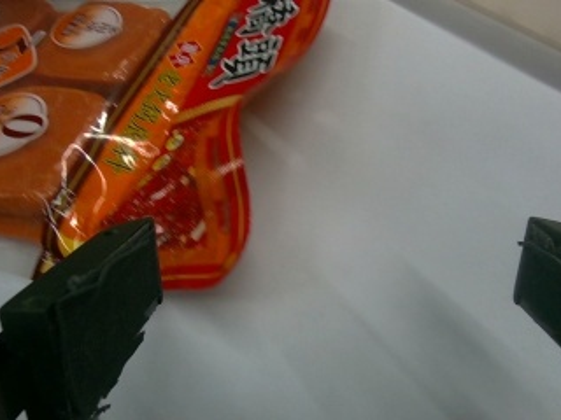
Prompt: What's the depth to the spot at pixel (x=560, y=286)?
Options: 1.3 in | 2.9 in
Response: 2.9 in

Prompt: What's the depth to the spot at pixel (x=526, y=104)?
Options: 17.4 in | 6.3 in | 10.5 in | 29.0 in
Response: 6.3 in

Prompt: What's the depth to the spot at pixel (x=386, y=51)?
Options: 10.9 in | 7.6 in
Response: 7.6 in

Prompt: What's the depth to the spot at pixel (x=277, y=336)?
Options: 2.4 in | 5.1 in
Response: 5.1 in

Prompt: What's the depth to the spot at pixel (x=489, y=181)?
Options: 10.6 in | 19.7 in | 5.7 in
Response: 5.7 in

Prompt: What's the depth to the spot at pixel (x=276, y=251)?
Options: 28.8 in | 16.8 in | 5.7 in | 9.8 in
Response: 5.7 in

